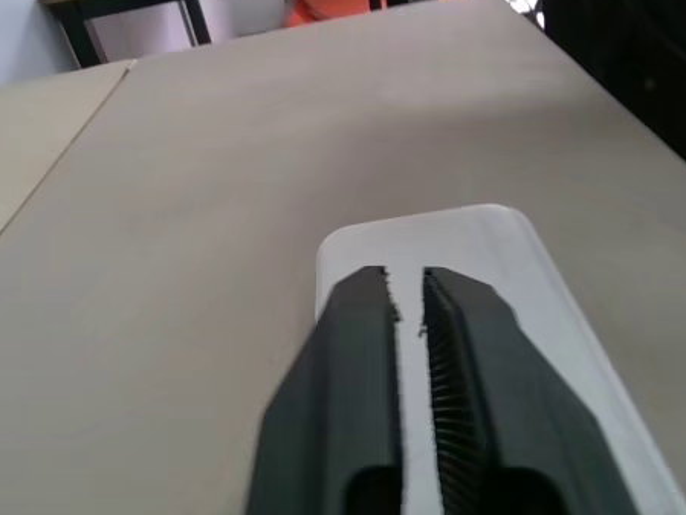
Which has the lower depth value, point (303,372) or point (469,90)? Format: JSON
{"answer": "point (303,372)"}
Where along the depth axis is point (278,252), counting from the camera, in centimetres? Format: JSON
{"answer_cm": 30.4}
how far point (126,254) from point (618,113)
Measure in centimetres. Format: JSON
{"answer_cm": 30.3}
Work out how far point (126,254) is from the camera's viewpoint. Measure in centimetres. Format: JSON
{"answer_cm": 32.4}
